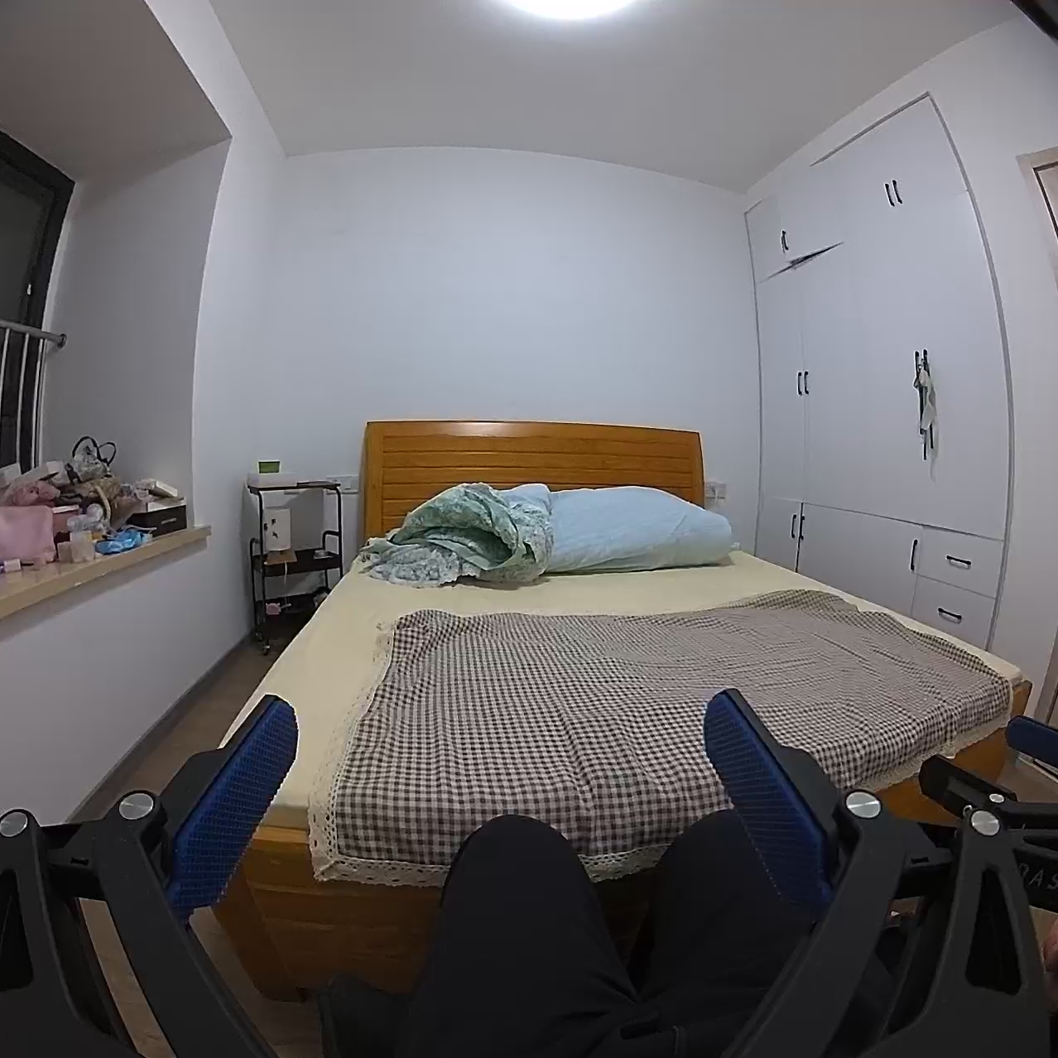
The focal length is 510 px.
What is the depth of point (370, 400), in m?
2.369
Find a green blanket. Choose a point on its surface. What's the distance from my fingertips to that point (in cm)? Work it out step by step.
Where the fingertips would meet: pixel (496, 689), depth ≈ 13.1 cm
Green blanket: pixel (473, 532), depth ≈ 163.8 cm
Ahead = object depth − fingertip depth = 163.8 − 13.1 = 150.7 cm
Right of the fingertips ≈ -7.4 cm
Down from the fingertips ≈ -11.2 cm
Straight-line distance = √(ahead² + right² + down²) = √(150.7² + (-7.4)² + (-11.2)²) = 151.3 cm
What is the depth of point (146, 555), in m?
1.273
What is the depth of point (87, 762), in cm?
91.5
